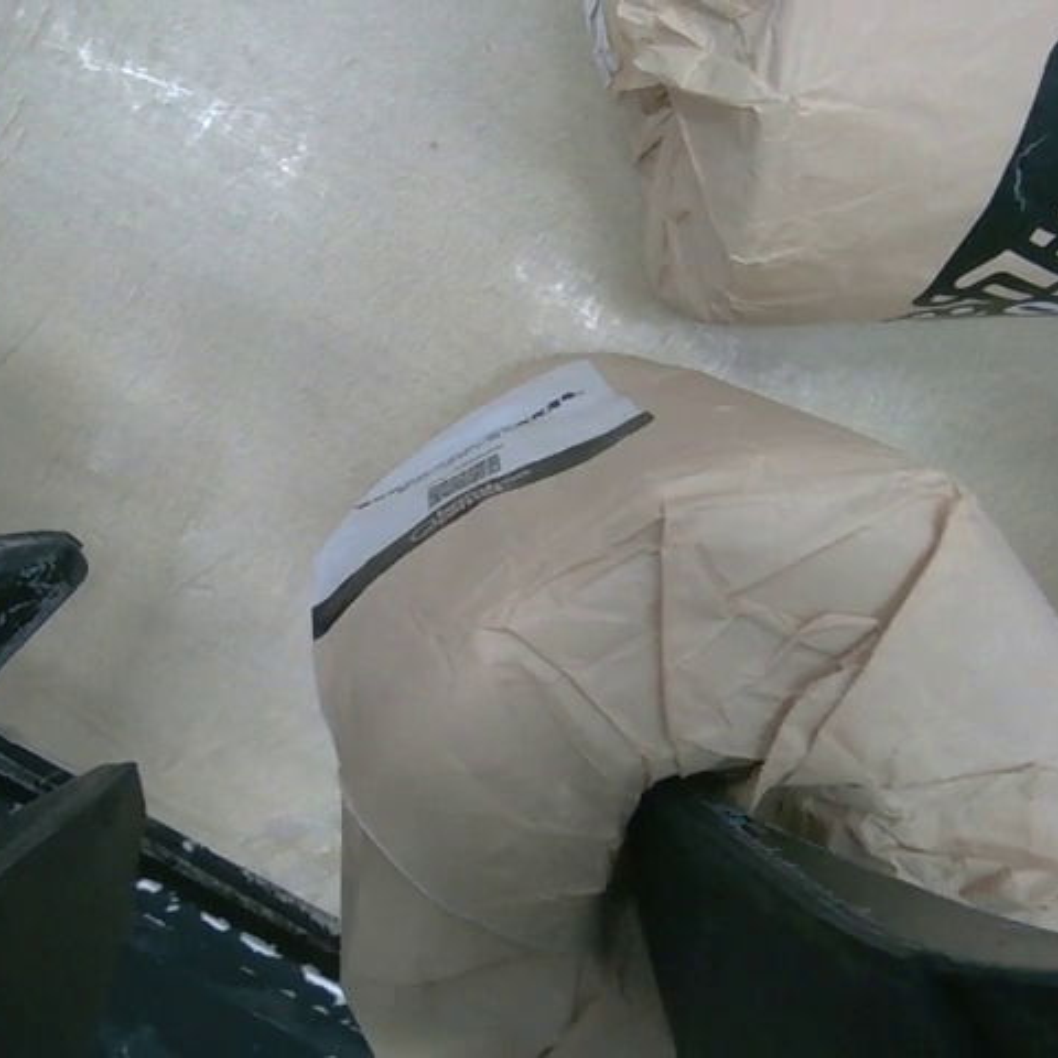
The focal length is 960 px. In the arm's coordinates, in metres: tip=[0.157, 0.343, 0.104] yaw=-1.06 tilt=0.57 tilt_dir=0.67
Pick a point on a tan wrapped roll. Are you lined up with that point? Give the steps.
Tan wrapped roll: pixel (677, 640)
Going straight down, the gripper lands at: (378, 776)
Gap right in the image ≈ 0.037 m
Gap up in the image ≈ 0.032 m
Image right, in the arm's axes = (cos(yaw), sin(yaw)) = (cos(-1.06), sin(-1.06)) = (0.489, -0.872)
Image up, in the arm's axes = (-sin(yaw), cos(yaw)) = (0.872, 0.489)
Move = gap right × image right + gap up × image up = 0.037 × (0.489, -0.872) + 0.032 × (0.872, 0.489) = (0.046, -0.017) m
Goal = tip + move = (0.157, 0.343) + (0.046, -0.017) = (0.203, 0.326) m
Distance to move = √(0.046² + (-0.017)²) = 0.049 m
Lined up (within 0.02 m)? 0.049 ≥ 0.02, so no
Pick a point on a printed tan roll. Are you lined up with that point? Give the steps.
Printed tan roll: pixel (962, 155)
Going straight down, the gripper lands at: (378, 776)
Gap right in the image ≈ 0.080 m
Gap up in the image ≈ 0.089 m
Image right, in the arm's axes = (cos(yaw), sin(yaw)) = (cos(-1.06), sin(-1.06)) = (0.489, -0.872)
Image up, in the arm's axes = (-sin(yaw), cos(yaw)) = (0.872, 0.489)
Move = gap right × image right + gap up × image up = 0.080 × (0.489, -0.872) + 0.089 × (0.872, 0.489) = (0.117, -0.026) m
Goal = tip + move = (0.157, 0.343) + (0.117, -0.026) = (0.274, 0.317) m
Distance to move = √(0.117² + (-0.026)²) = 0.120 m
Lined up (within 0.02 m)? 0.120 ≥ 0.02, so no
